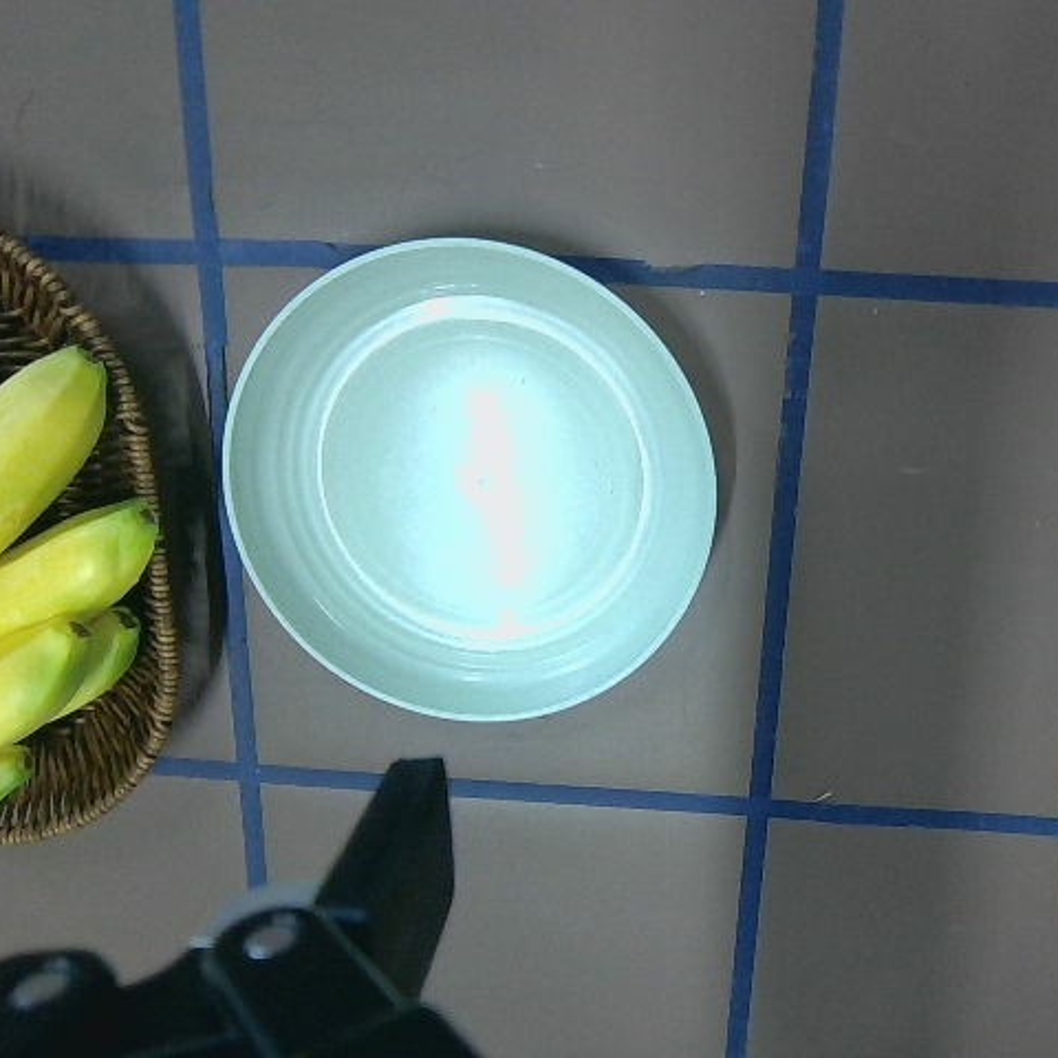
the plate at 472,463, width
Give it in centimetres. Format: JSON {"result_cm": 19.4}
